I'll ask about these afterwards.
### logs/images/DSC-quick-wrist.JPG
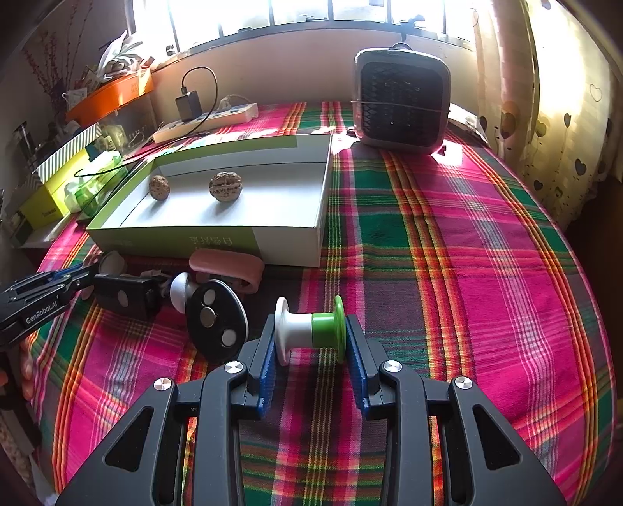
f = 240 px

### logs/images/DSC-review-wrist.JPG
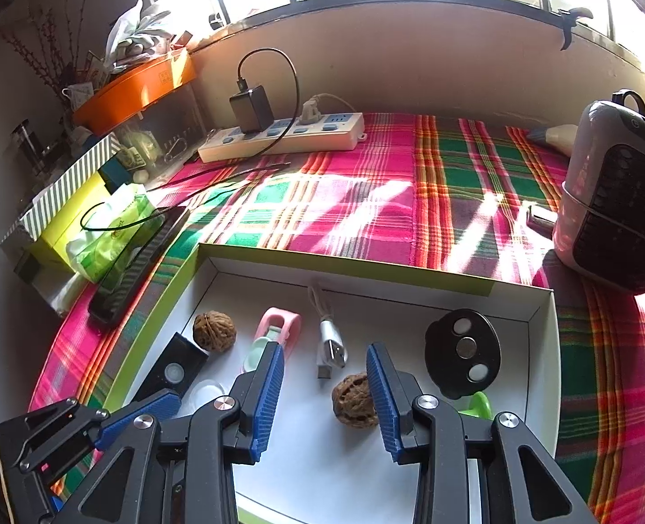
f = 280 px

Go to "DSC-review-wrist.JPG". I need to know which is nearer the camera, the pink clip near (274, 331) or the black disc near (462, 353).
The black disc
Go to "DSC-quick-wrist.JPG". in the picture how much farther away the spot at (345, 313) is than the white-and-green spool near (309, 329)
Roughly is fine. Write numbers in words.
Three centimetres
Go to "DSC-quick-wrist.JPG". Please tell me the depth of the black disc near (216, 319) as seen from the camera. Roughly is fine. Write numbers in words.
Twelve centimetres
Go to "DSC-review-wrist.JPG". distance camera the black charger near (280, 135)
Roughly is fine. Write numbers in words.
Thirty-four centimetres
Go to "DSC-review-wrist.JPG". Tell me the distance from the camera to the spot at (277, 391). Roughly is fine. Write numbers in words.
Ten centimetres
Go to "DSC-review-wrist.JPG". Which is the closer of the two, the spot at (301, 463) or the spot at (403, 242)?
The spot at (301, 463)
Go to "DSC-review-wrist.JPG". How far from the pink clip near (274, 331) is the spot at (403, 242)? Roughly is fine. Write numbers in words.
Twelve centimetres
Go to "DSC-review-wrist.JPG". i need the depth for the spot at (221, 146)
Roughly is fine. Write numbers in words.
Thirty-seven centimetres
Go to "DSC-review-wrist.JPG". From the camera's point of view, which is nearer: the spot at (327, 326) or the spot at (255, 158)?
The spot at (327, 326)
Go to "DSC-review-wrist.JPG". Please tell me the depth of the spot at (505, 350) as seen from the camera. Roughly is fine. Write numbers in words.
Thirteen centimetres
